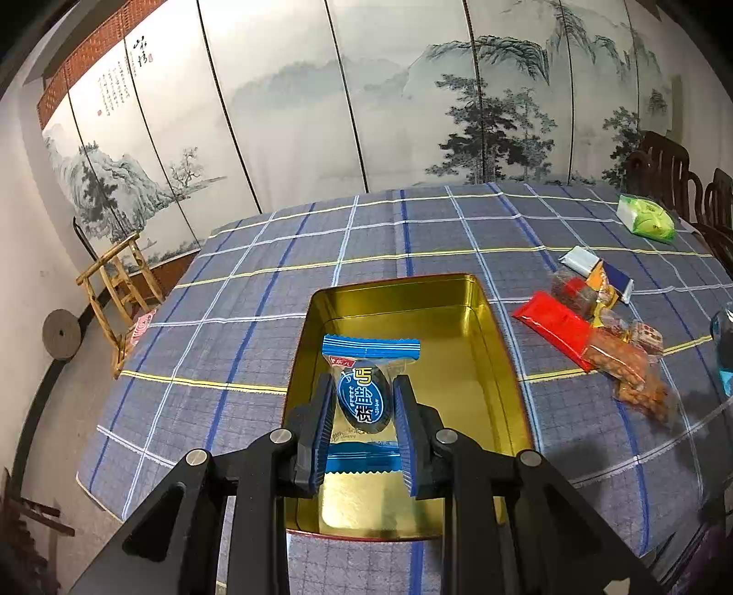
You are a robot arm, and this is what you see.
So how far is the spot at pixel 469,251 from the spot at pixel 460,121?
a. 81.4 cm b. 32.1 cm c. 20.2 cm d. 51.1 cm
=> a. 81.4 cm
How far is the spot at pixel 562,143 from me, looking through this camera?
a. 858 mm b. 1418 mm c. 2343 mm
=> a. 858 mm
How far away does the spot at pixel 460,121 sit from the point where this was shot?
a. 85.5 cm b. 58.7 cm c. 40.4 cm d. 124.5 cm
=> a. 85.5 cm
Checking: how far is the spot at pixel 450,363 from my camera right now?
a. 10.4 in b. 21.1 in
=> a. 10.4 in
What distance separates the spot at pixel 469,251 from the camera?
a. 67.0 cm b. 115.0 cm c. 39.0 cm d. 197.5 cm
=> c. 39.0 cm
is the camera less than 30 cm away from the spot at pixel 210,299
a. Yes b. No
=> b. No
